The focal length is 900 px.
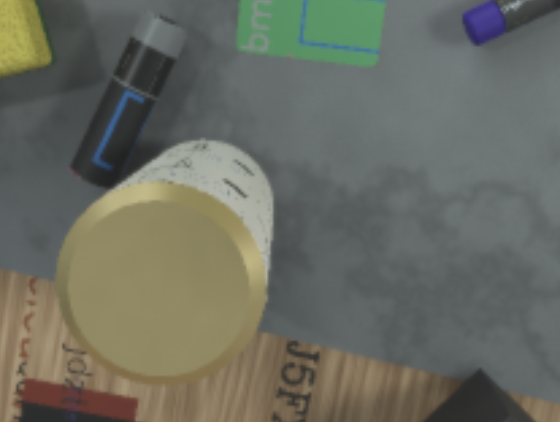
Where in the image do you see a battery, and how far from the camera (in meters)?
(128, 101), 0.331 meters

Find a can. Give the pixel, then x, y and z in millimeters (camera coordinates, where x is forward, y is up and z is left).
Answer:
(171, 266), at (222, -14, 26)

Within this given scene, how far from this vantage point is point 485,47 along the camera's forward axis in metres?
0.344

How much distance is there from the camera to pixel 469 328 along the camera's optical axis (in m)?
0.362

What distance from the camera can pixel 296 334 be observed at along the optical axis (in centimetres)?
36.3

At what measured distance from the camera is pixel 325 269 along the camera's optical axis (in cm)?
35.8
